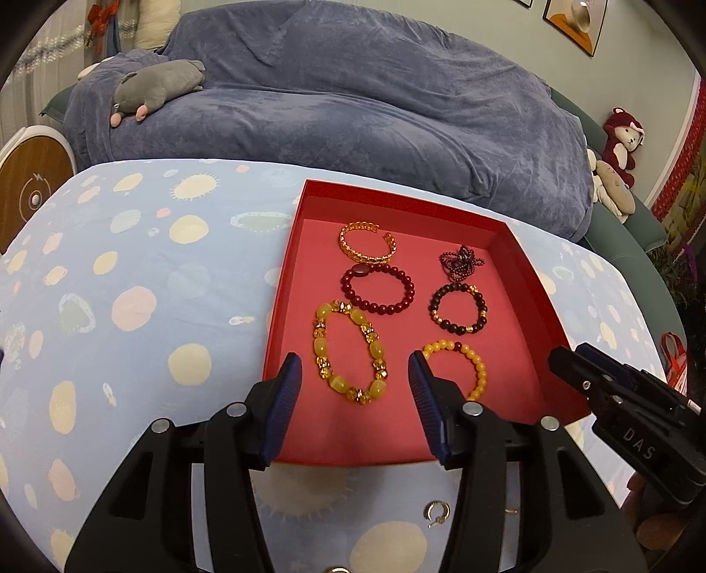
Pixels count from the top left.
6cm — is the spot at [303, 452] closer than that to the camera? No
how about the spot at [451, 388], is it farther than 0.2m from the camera No
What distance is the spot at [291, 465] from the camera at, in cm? 13.8cm
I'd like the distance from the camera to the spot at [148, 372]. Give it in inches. 5.8in
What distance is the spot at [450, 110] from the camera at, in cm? 92.3cm
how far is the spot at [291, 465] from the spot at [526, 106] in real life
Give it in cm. 153.5cm
